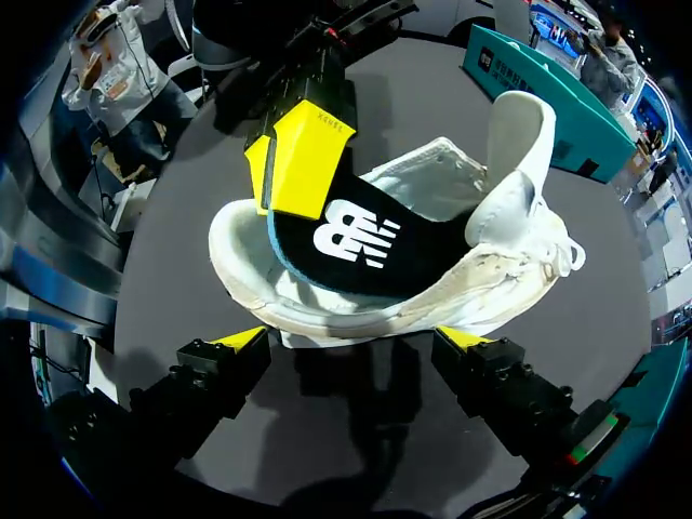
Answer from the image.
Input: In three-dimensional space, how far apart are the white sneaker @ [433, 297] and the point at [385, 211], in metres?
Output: 0.048 m
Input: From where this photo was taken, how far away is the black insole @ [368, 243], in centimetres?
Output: 10.7 cm
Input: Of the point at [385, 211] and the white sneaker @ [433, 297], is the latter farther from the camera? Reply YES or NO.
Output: NO
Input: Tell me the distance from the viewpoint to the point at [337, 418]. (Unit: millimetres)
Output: 147 mm
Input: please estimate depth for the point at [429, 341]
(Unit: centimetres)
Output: 17.1 cm
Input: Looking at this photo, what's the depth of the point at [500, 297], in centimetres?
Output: 12.7 cm
